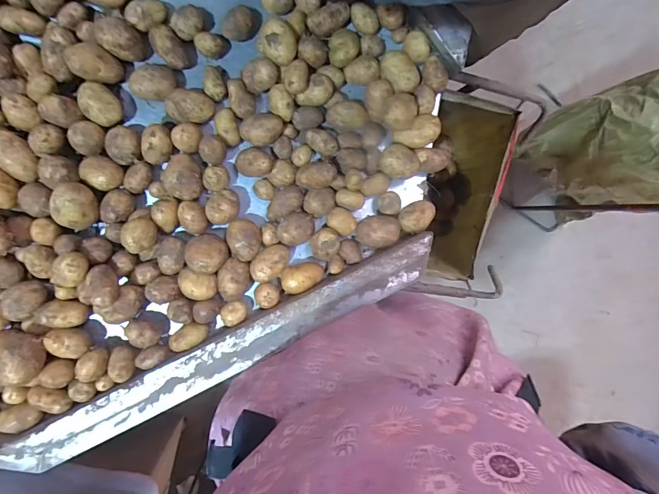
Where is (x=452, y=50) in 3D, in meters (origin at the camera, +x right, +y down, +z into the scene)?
(0.161, -0.258, 0.489)

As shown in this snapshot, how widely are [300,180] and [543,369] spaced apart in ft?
4.19

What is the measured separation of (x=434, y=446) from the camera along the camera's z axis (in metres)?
0.18

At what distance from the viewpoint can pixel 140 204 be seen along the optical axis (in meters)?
0.49

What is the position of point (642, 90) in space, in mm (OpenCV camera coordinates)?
(668, -334, 797)

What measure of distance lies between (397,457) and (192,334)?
0.37 metres

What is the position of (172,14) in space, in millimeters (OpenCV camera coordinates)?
(-195, -290, 465)

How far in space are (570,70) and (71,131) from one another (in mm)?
1418

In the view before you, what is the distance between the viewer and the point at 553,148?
102.0cm

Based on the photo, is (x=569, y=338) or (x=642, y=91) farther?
(x=569, y=338)

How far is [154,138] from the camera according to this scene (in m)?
0.45

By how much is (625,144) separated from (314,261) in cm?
70.5

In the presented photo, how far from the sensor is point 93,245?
444 mm

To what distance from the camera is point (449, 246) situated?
90.1cm

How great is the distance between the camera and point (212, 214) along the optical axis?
1.539ft

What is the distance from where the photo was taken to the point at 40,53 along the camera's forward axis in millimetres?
434

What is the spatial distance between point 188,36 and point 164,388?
17.31 inches

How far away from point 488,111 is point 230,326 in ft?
1.72

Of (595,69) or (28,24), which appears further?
(595,69)

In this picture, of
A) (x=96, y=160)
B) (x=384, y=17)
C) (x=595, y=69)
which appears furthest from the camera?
(x=595, y=69)

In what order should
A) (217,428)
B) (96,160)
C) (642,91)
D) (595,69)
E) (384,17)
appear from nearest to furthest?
(217,428) < (96,160) < (384,17) < (642,91) < (595,69)

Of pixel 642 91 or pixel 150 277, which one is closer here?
pixel 150 277

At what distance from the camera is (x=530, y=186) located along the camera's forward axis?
4.224ft
